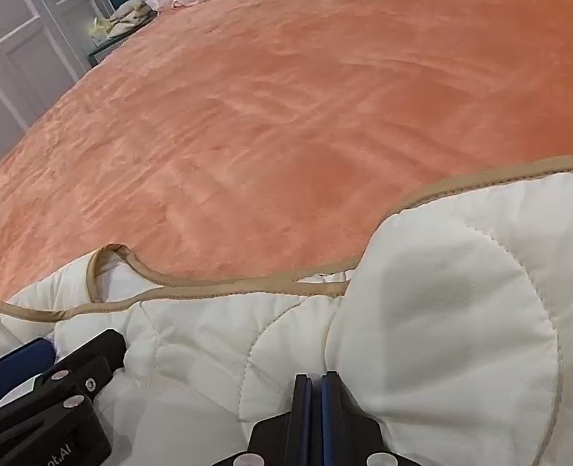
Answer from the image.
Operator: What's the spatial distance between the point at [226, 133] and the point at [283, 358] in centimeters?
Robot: 18.0 cm or so.
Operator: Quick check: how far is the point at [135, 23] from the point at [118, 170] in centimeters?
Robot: Straight line: 146.4 cm.
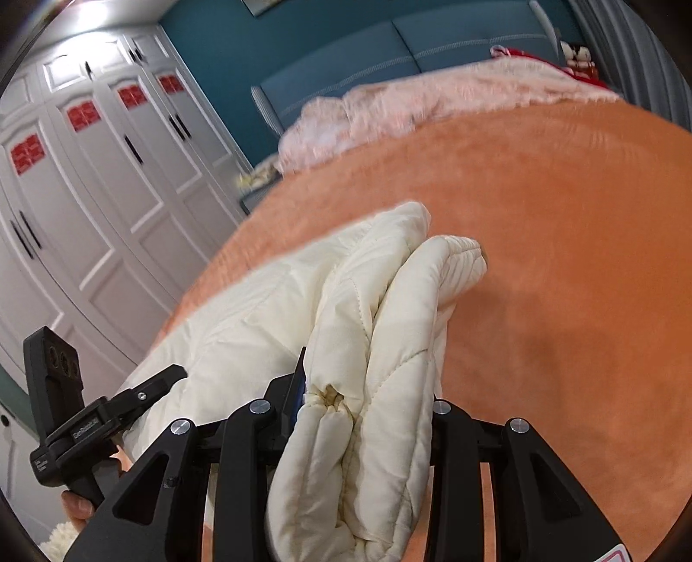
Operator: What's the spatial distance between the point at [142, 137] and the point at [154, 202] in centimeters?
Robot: 44.1 cm or so.
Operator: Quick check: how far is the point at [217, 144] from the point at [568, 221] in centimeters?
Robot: Straight line: 203.9 cm.
